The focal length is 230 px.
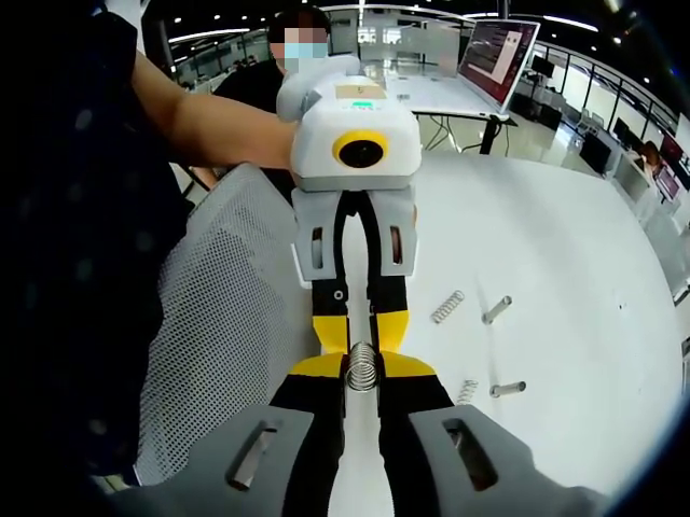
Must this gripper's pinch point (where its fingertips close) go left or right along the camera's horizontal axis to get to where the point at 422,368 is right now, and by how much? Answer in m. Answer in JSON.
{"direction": "right", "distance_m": 0.025}

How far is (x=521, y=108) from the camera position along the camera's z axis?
9.199 feet

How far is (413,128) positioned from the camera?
9.4 cm

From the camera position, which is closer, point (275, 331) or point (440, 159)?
point (275, 331)

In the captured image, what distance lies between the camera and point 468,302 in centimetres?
27.1

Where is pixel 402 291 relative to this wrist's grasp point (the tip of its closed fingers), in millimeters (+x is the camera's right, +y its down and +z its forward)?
(26, -38, 14)

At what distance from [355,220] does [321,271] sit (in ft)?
0.807

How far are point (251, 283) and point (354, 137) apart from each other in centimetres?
18.9

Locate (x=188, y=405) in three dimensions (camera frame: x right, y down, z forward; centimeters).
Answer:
(-13.9, 12.8, 12.0)

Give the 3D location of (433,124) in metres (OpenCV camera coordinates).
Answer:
(0.957, -1.543, 2.299)

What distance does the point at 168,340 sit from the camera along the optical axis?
0.421ft

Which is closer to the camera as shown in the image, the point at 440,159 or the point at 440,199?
the point at 440,199

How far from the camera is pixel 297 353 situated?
0.851 ft

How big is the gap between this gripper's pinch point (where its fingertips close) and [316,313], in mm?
37

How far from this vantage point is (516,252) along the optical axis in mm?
312

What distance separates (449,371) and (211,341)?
0.250 metres

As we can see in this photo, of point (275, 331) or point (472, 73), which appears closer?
point (275, 331)

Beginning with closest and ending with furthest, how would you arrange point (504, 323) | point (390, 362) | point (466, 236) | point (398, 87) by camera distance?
1. point (390, 362)
2. point (504, 323)
3. point (466, 236)
4. point (398, 87)

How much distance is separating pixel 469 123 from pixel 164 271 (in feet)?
10.822

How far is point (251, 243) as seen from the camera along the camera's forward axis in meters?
0.231

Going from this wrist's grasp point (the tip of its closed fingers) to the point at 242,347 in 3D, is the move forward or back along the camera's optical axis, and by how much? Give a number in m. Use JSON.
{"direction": "forward", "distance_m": 0.069}

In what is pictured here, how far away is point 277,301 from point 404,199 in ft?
0.621

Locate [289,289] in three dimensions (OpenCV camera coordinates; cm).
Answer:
(-8.1, 4.6, 27.9)

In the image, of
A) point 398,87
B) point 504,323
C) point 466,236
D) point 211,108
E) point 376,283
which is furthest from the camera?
point 398,87

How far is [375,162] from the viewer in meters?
0.114

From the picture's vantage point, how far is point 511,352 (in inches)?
8.65

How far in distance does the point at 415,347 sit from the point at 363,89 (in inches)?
9.95
